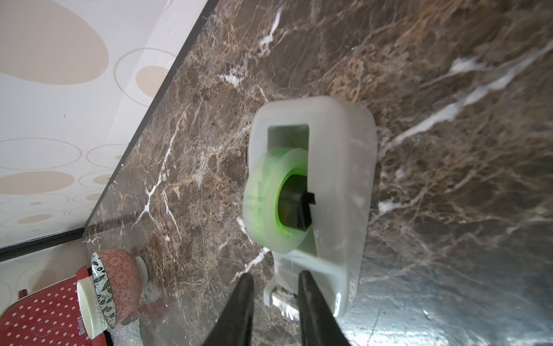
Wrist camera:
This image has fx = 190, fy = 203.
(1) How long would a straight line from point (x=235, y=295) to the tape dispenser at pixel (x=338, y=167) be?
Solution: 0.062 m
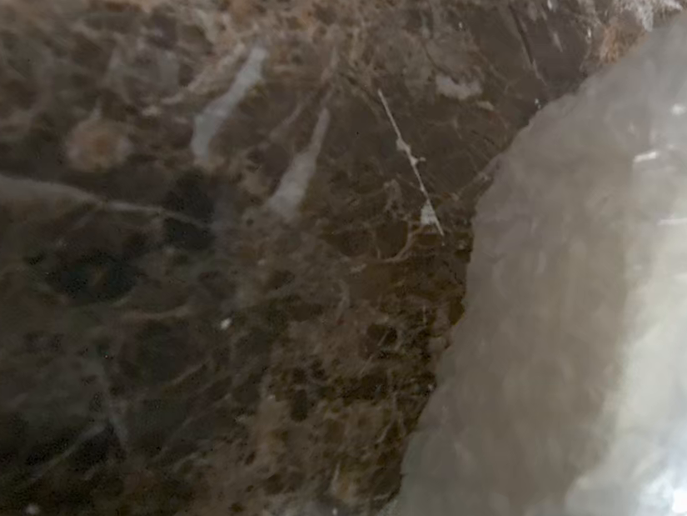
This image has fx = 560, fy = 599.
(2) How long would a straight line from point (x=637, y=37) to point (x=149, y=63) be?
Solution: 0.169 m
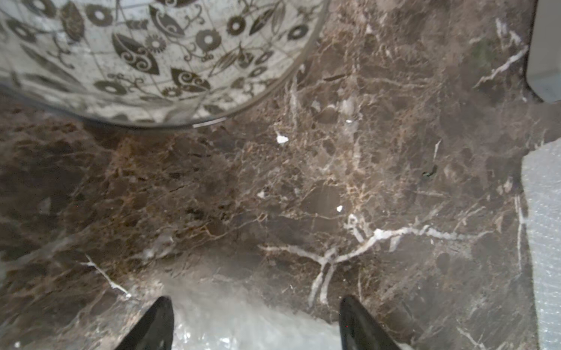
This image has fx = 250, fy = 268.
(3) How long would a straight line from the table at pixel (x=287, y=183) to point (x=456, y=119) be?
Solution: 0.165 m
